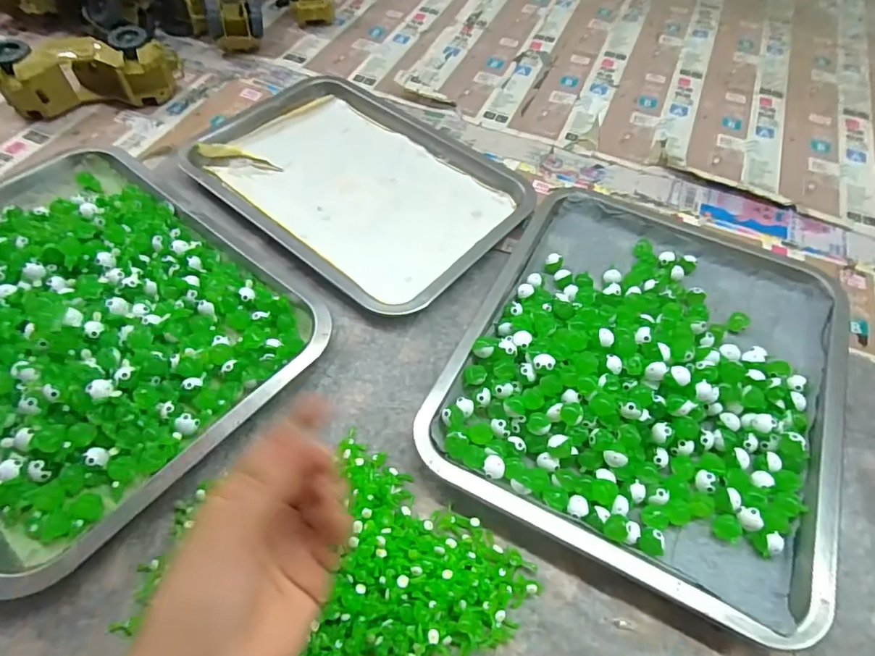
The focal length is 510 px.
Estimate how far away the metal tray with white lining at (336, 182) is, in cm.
49.9
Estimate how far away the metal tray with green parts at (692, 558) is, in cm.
38.0
